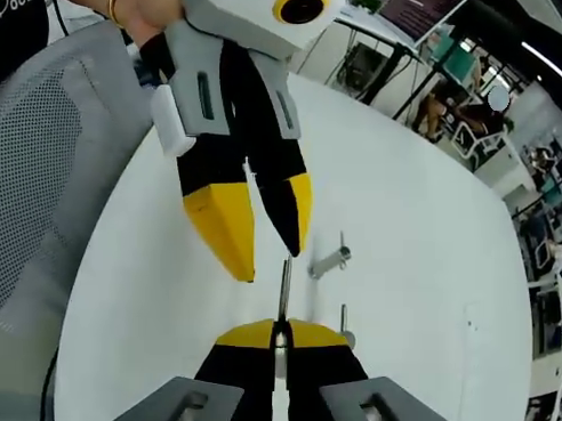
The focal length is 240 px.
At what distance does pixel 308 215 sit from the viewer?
0.467 feet

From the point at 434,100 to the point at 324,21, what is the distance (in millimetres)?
2103

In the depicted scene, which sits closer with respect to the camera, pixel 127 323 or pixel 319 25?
pixel 319 25

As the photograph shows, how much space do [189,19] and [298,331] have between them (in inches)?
6.07

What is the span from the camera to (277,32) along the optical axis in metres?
0.108

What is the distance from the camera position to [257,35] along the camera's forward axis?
10.8cm

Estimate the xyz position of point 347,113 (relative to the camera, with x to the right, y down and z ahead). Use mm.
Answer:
(141, -202, 466)

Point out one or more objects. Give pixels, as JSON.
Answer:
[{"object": "cotter", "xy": [284, 283]}]

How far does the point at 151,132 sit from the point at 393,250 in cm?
37.5

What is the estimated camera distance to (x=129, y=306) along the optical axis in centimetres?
18.0

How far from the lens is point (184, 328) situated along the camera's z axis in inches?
7.48

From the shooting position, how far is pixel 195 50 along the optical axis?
0.091 meters

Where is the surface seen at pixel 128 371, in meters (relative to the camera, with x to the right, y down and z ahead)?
(-0.134, 0.144, 0.149)

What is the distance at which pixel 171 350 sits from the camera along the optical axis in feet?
0.574

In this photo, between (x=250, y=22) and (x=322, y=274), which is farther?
(x=322, y=274)

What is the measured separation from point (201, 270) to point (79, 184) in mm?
197

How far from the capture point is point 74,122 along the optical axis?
195 millimetres

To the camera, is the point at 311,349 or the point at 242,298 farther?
the point at 242,298
